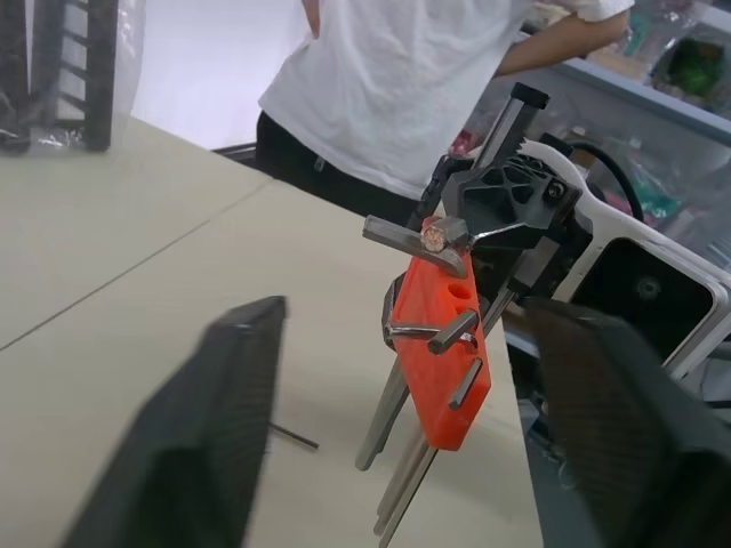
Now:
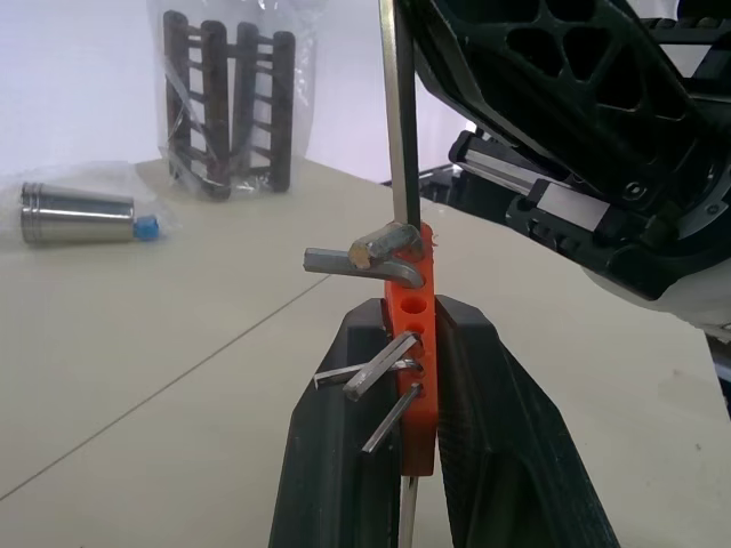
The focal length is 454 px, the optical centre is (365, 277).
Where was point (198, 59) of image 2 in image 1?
out of view
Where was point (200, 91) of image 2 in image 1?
out of view
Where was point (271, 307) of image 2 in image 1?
[86, 287]
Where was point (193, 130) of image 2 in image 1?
out of view
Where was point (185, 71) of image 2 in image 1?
out of view
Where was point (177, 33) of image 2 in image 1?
out of view
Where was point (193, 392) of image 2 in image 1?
out of view
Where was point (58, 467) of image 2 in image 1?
out of view
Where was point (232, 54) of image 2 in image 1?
out of view
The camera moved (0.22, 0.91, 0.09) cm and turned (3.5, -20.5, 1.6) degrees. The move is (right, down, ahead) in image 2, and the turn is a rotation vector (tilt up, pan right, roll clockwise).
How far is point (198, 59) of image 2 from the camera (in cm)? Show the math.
In image 1: out of view, so can't triangulate
Depth ~ 54.1 cm
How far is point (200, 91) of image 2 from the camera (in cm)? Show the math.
In image 1: out of view, so can't triangulate
Depth ~ 55.2 cm
